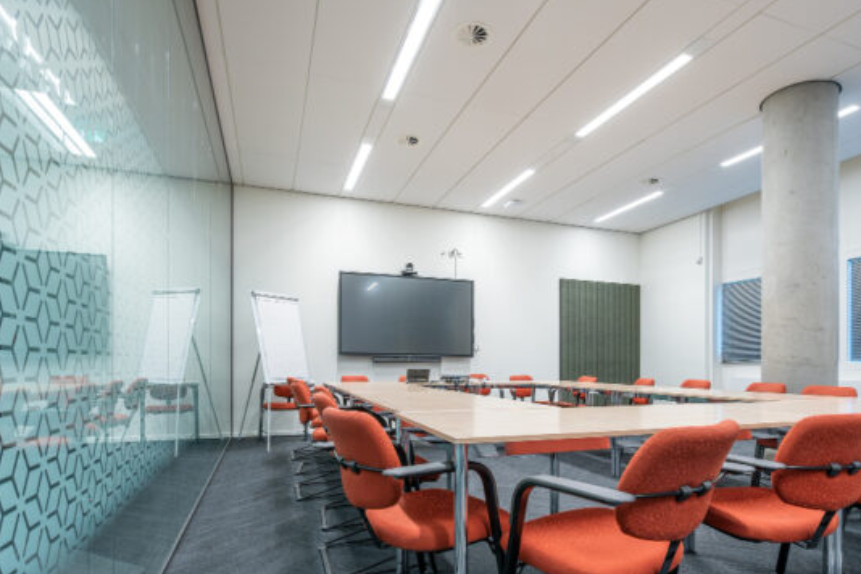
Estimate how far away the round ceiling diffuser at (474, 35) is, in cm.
358.0
